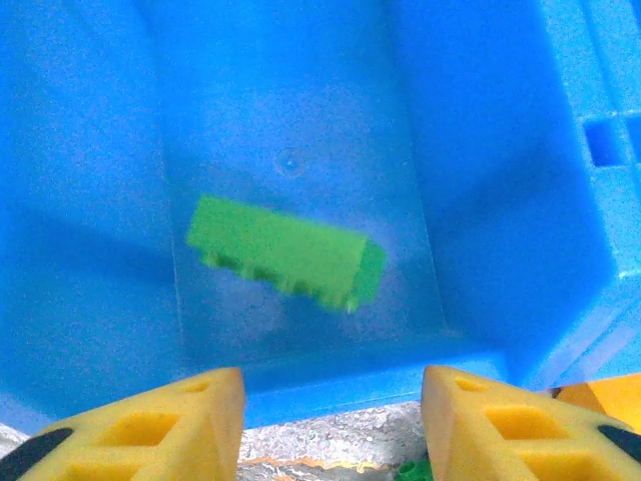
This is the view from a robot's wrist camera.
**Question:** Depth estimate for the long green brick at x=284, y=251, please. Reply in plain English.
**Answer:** In this image, the depth of the long green brick at x=284, y=251 is roughly 14.3 centimeters.

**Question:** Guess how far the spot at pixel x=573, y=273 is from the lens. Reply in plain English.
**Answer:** The depth of the spot at pixel x=573, y=273 is 9.6 centimeters.

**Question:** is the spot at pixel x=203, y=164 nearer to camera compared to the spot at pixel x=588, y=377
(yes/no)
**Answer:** No.

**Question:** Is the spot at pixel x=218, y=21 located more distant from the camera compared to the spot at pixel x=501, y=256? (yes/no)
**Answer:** Yes.

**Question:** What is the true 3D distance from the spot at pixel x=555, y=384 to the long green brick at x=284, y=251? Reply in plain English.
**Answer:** The direct distance between the spot at pixel x=555, y=384 and the long green brick at x=284, y=251 works out to 10.5 centimeters.

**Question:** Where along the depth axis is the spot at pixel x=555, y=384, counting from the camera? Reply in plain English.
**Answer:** The depth of the spot at pixel x=555, y=384 is 13.4 centimeters.

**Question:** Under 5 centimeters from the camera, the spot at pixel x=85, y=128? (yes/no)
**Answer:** No.

